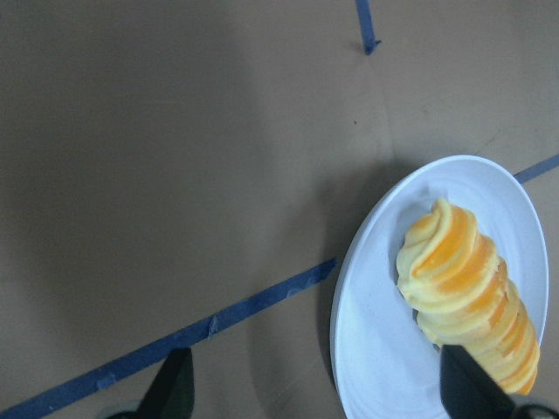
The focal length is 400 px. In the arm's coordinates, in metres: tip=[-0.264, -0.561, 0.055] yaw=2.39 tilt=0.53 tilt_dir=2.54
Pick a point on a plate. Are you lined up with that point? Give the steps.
Plate: at (376, 350)
Where the gripper would land: (250, 318)
Error right in the image: about 0.084 m
Error up in the image: about -0.035 m
Image right, in the arm's axes = (cos(yaw), sin(yaw)) = (cos(2.39), sin(2.39)) = (-0.731, 0.683)
Image up, in the arm's axes = (-sin(yaw), cos(yaw)) = (-0.683, -0.731)
Move = error right * image right + error up * image up = 0.084 * (-0.731, 0.683) + (-0.035) * (-0.683, -0.731) = (-0.037, 0.083) m
Target = tip + move = (-0.264, -0.561) + (-0.037, 0.083) = (-0.301, -0.478) m
Length of the move = sqrt((-0.037)^2 + 0.083^2) = 0.091 m
Lined up (within 0.02 m)? 0.091 >= 0.02, so no
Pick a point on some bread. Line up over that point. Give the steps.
Bread: at (467, 289)
Where the gripper would land: (250, 318)
Error right in the image: about 0.112 m
Error up in the image: about 0.009 m
Image right, in the arm's axes = (cos(yaw), sin(yaw)) = (cos(2.39), sin(2.39)) = (-0.731, 0.683)
Image up, in the arm's axes = (-sin(yaw), cos(yaw)) = (-0.683, -0.731)
Move = error right * image right + error up * image up = 0.112 * (-0.731, 0.683) + 0.009 * (-0.683, -0.731) = (-0.088, 0.070) m
Target = tip + move = (-0.264, -0.561) + (-0.088, 0.070) = (-0.352, -0.491) m
Length of the move = sqrt((-0.088)^2 + 0.070^2) = 0.112 m
Already lined up (within 0.02 m)? 0.112 >= 0.02, so no
